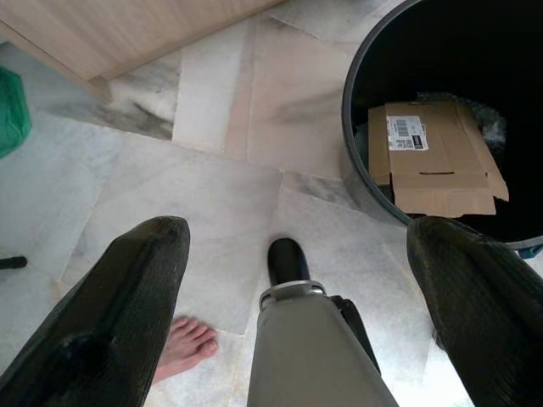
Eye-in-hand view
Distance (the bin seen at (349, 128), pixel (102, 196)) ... 52.4 centimetres.
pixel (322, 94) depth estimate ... 66.4 centimetres.
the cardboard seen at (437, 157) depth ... 44.4 centimetres.
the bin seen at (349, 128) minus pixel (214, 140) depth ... -30.3 centimetres.
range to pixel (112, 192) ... 67.5 centimetres.
